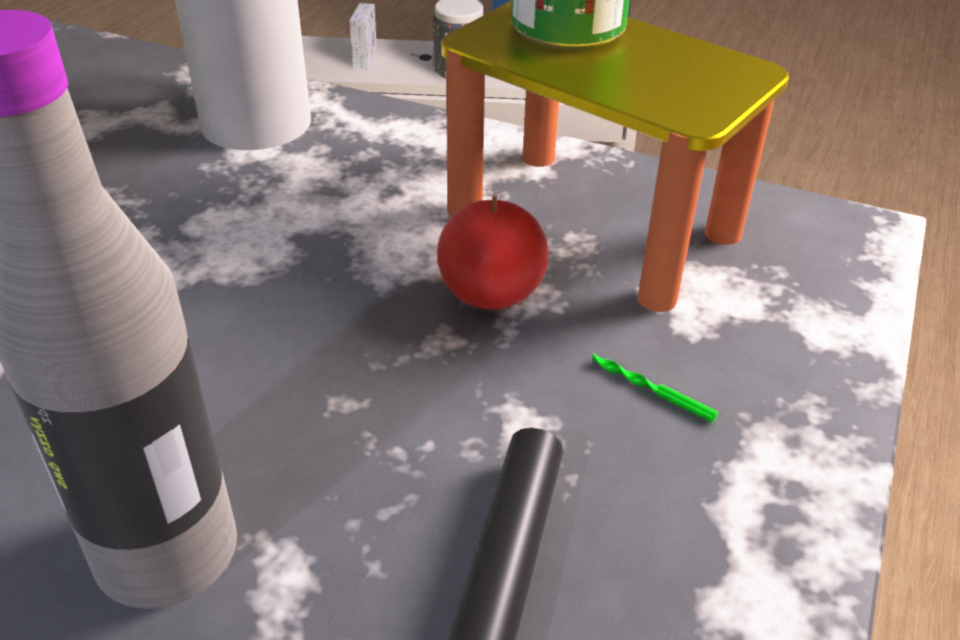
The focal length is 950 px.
In this image, the depth of the spot at x=330, y=635 is roughly 378 mm.
In the comparison between the bottle at pixel x=100, y=349 and the spot at x=121, y=603, the closer to the camera is the bottle at pixel x=100, y=349.
The spot at x=680, y=23 lies at roughly 2996 mm from the camera.
From where the picture was taken, the spot at x=645, y=9 is about 3073 mm away.
The spot at x=197, y=79 sits 629 mm from the camera.
The scene depth at the spot at x=576, y=54 is 521 mm.
Seen from the camera, the spot at x=454, y=237 lies at a depth of 500 mm.
